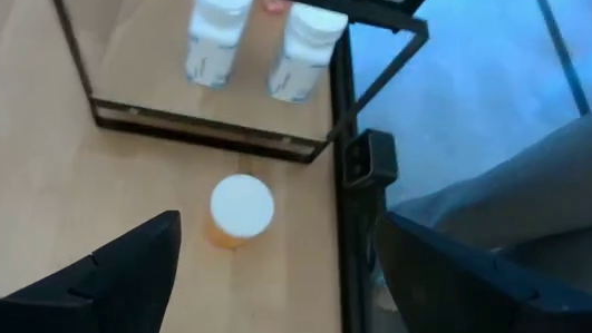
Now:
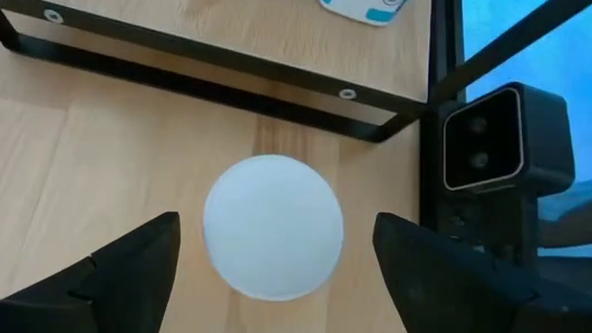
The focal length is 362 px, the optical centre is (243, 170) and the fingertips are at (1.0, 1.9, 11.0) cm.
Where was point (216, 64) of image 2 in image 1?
[216, 128]
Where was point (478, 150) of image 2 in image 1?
[357, 164]
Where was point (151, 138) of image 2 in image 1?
[180, 170]
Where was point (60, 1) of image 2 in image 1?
[138, 104]
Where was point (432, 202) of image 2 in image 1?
[341, 192]
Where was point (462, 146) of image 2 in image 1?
[351, 162]
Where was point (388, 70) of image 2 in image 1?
[305, 126]
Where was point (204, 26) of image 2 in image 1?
[209, 110]
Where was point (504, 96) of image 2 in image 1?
[365, 135]
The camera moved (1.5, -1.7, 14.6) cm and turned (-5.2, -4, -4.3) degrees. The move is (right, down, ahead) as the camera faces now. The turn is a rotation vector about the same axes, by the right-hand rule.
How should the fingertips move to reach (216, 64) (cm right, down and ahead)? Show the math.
Match in image 1: (216, 128)
Lens distortion: small
Without the rotation = (216, 128) rotated by (5.2, 4, 4.3) degrees = (246, 93)
Parallax in x = 246 - 216 = 30 px
Pixels from centre = 246 - 243 = 3 px
Depth = (focal length × move right - pixels from centre × move ahead) / parallax = (362 × 1.5 - 3 × 14.6) / 30 = (543 - 43.8) / 30 = 499.2 / 30 = 16.6 cm
Right of the camera = (x - centre x) × depth / focal length = (216 - 243) × 16.6 / 362 = -1.2 cm
Down from the camera = (y - centre y) × depth / focal length = (64 - 170) × 16.6 / 362 = -4.9 cm
Offset = (right, down, depth) - fingertips = (-1.2, -4.9, 16.6) - (1.0, 1.9, 11.0) = (-2.2, -6.8, 5.6) cm
Is that point where the fingertips would close? no
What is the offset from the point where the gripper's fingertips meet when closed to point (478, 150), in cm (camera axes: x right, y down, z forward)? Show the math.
Match in image 1: (357, 164)
Lens distortion: small
Without the rotation = (357, 164) rotated by (5.2, 4, 4.3) degrees = (387, 140)
Parallax in x = 387 - 478 = -91 px
Pixels from centre = 387 - 243 = 144 px
Depth = (focal length × move right - pixels from centre × move ahead) / parallax = (362 × 1.5 - 144 × 14.6) / (-91) = (543 - 2102.4) / (-91) = -1559.4 / (-91) = 17.1 cm
Right of the camera = (x - centre x) × depth / focal length = (478 - 243) × 17.1 / 362 = 11.1 cm
Down from the camera = (y - centre y) × depth / focal length = (150 - 170) × 17.1 / 362 = -0.9 cm
Offset = (right, down, depth) - fingertips = (11.1, -0.9, 17.1) - (1.0, 1.9, 11.0) = (10.1, -2.8, 6.1) cm
Is that point where the fingertips would close? no
